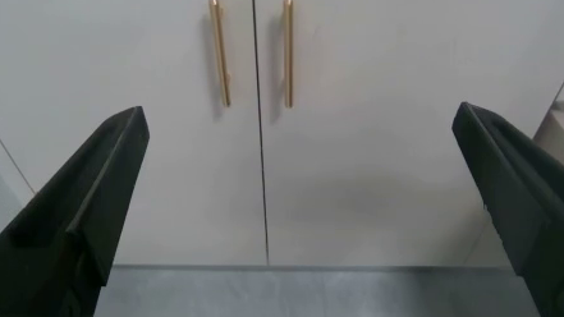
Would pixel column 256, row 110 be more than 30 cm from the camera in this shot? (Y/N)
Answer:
Y
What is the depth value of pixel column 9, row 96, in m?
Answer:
That's 0.554 m.
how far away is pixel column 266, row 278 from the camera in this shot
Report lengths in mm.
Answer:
The camera is 1028 mm from pixel column 266, row 278.
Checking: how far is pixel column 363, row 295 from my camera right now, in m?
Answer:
Its depth is about 0.989 m.
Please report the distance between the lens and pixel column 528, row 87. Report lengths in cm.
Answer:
54.9 cm or so.
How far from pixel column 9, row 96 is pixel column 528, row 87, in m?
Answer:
roughly 0.706 m
